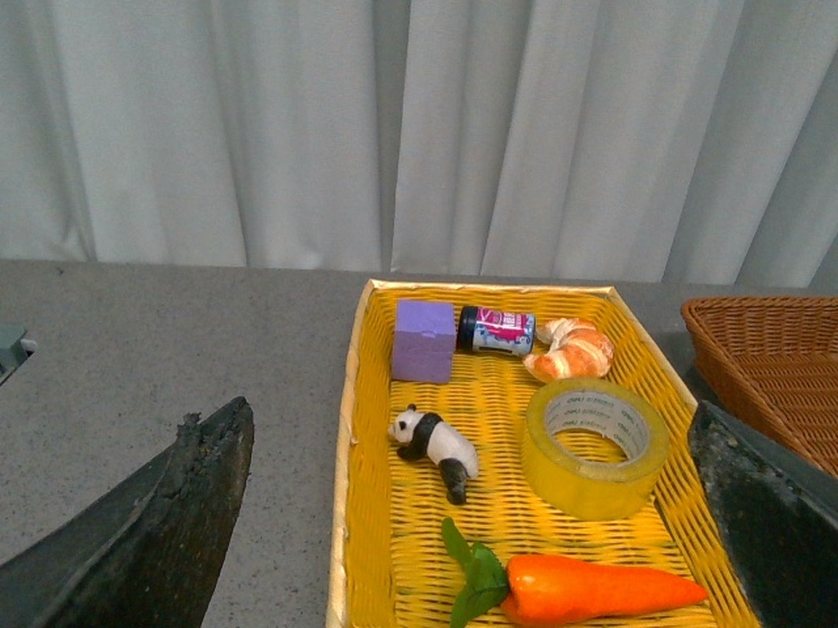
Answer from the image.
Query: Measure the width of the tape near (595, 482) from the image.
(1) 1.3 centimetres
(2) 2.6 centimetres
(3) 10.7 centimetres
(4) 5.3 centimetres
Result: 3
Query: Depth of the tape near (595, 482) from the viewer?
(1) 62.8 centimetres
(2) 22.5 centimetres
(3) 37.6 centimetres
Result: 3
